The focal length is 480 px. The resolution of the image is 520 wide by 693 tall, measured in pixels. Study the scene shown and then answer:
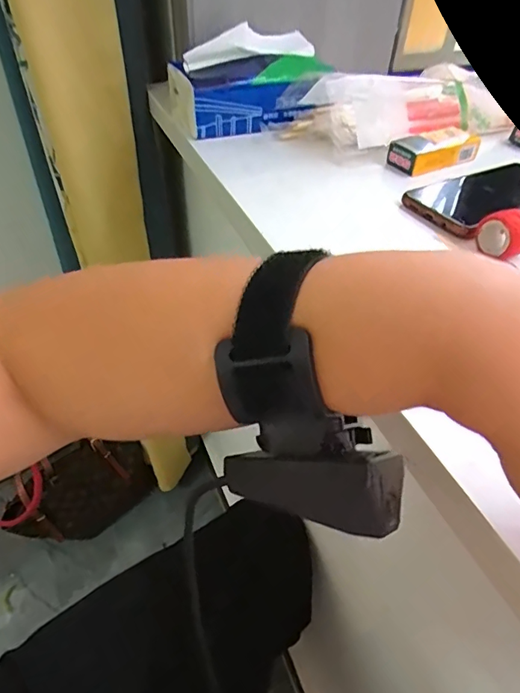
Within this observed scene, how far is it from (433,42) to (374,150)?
493mm

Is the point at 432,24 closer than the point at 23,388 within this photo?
No

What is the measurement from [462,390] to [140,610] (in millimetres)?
456

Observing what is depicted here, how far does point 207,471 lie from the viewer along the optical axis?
1.105m

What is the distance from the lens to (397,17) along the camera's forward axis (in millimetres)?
599

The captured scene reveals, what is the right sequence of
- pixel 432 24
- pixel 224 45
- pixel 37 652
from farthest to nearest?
pixel 432 24 → pixel 224 45 → pixel 37 652

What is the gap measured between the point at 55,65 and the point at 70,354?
49.3 centimetres

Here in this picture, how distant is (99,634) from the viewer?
461mm

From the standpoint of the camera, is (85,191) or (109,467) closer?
(85,191)

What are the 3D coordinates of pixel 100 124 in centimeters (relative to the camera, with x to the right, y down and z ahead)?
(-20.7, -28.7, 61.6)

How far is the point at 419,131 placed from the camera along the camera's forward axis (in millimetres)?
505

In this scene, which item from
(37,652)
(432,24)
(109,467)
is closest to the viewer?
(37,652)

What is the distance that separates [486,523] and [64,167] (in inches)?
25.46

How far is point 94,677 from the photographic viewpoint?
426 mm

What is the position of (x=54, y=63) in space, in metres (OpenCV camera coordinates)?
(-0.230, -0.317, 0.533)

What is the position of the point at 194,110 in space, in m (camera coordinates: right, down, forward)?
(-0.067, -0.243, 0.491)

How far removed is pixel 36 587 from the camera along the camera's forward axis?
3.179 feet

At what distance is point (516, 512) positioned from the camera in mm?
214

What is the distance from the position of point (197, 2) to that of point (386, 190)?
283 mm

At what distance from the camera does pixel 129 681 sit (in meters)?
0.421

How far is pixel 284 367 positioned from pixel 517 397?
0.070 metres

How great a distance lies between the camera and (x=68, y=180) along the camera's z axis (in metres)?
0.651

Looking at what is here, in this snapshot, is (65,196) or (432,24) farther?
(432,24)
